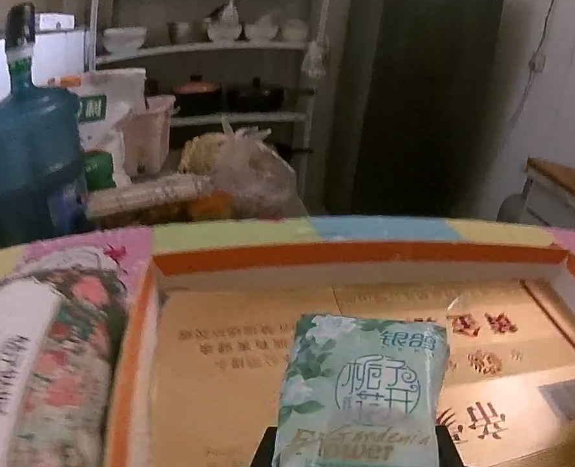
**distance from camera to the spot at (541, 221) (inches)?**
36.9 in.

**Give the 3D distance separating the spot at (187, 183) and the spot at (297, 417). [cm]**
82.2 cm.

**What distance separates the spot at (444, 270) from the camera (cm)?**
24.9 cm.

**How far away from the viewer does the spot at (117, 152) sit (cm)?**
111.2 cm.

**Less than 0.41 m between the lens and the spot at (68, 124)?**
No.

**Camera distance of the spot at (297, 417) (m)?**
0.099 m.

